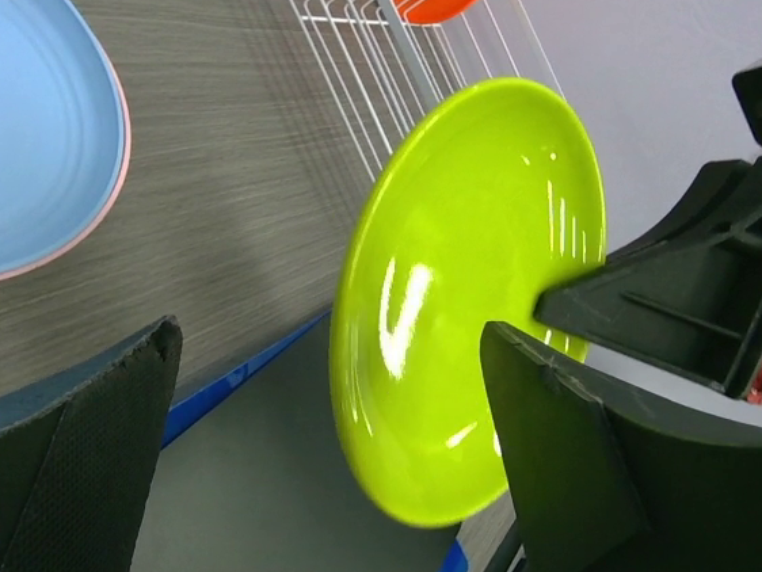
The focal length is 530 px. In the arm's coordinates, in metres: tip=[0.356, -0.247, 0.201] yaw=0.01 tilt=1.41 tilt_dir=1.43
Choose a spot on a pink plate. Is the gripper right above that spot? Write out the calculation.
Pink plate: at (119, 182)
Where the gripper would land: (335, 329)
Error right in the image ~ -0.025 m
Error up in the image ~ 0.118 m
Image right, in the arm's axes = (cos(yaw), sin(yaw)) = (cos(0.01), sin(0.01)) = (1.000, 0.010)
Image up, in the arm's axes = (-sin(yaw), cos(yaw)) = (-0.010, 1.000)
Move = error right * image right + error up * image up = -0.025 * (1.000, 0.010) + 0.118 * (-0.010, 1.000) = (-0.026, 0.118) m
Goal = tip + move = (0.356, -0.247) + (-0.026, 0.118) = (0.330, -0.129) m
Distance to move = sqrt((-0.026)**2 + 0.118**2) = 0.121 m
Lined up (within 0.02 m)? 0.121 >= 0.02, so no
